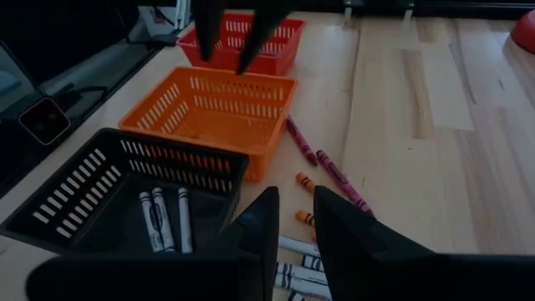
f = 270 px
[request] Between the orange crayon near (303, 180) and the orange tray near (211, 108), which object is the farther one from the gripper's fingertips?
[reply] orange tray
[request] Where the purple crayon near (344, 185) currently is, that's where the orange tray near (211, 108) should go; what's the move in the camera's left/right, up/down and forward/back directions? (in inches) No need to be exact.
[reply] right by 6, down by 3, back by 3
